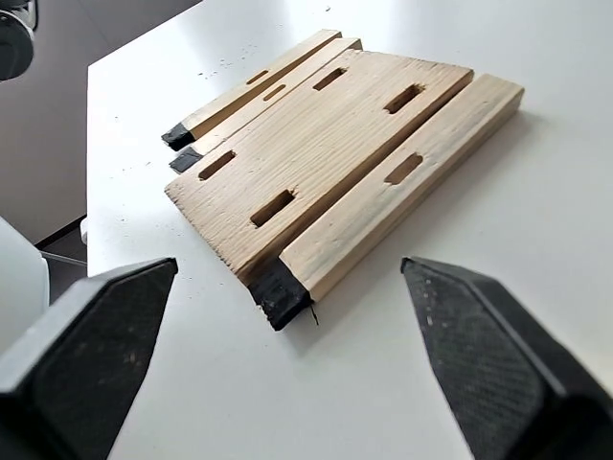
So how far away from us is the spot at (358,153) in this picture? Round it. Don't use digits.
twenty centimetres
If I'm looking through this camera, how far away is the spot at (23,337)? Round it. Don't use digits.
six centimetres
Is the spot at (202,201) in front of the spot at (375,353), as seen from the camera? Return a boolean.
false
Compare the depth of the spot at (233,144) and the spot at (46,293). Which is farther?
the spot at (233,144)
